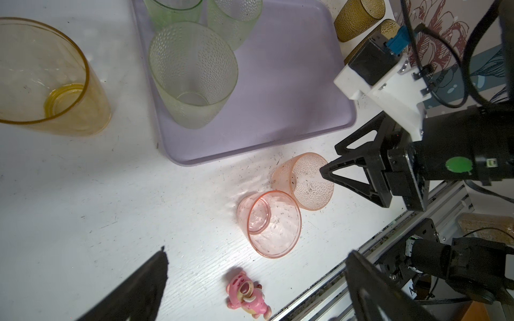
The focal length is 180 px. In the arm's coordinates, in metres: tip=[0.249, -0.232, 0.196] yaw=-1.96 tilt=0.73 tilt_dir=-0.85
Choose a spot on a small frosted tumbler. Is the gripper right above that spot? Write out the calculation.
Small frosted tumbler: pixel (268, 212)
Going straight down, the gripper lands at: (206, 216)
Gap right in the image ≈ 0.094 m
Gap up in the image ≈ 0.003 m
Image right, in the arm's axes = (cos(yaw), sin(yaw)) = (cos(-1.96), sin(-1.96)) = (-0.379, -0.925)
Image up, in the arm's axes = (-sin(yaw), cos(yaw)) = (0.925, -0.379)
Move = gap right × image right + gap up × image up = 0.094 × (-0.379, -0.925) + 0.003 × (0.925, -0.379) = (-0.033, -0.088) m
Target = tip + move = (0.249, -0.232) + (-0.033, -0.088) = (0.216, -0.320) m
Length of the move = √((-0.033)² + (-0.088)²) = 0.094 m
Lined up (within 0.02 m)? 0.094 ≥ 0.02, so no
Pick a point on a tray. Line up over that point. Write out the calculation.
Tray: pixel (286, 104)
Going straight down, the gripper lands at: (206, 216)
Gap right in the image ≈ 0.134 m
Gap up in the image ≈ 0.181 m
Image right, in the arm's axes = (cos(yaw), sin(yaw)) = (cos(-1.96), sin(-1.96)) = (-0.379, -0.925)
Image up, in the arm's axes = (-sin(yaw), cos(yaw)) = (0.925, -0.379)
Move = gap right × image right + gap up × image up = 0.134 × (-0.379, -0.925) + 0.181 × (0.925, -0.379) = (0.117, -0.193) m
Target = tip + move = (0.249, -0.232) + (0.117, -0.193) = (0.366, -0.425) m
Length of the move = √(0.117² + (-0.193)²) = 0.226 m
Lined up to begin with (within 0.02 m)? 0.226 ≥ 0.02, so no
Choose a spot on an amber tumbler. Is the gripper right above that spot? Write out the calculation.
Amber tumbler: pixel (52, 94)
Going straight down, the gripper lands at: (206, 216)
Gap right in the image ≈ -0.184 m
Gap up in the image ≈ 0.138 m
Image right, in the arm's axes = (cos(yaw), sin(yaw)) = (cos(-1.96), sin(-1.96)) = (-0.379, -0.925)
Image up, in the arm's axes = (-sin(yaw), cos(yaw)) = (0.925, -0.379)
Move = gap right × image right + gap up × image up = -0.184 × (-0.379, -0.925) + 0.138 × (0.925, -0.379) = (0.197, 0.118) m
Target = tip + move = (0.249, -0.232) + (0.197, 0.118) = (0.446, -0.114) m
Length of the move = √(0.197² + 0.118²) = 0.230 m
Lined up (within 0.02 m)? 0.230 ≥ 0.02, so no
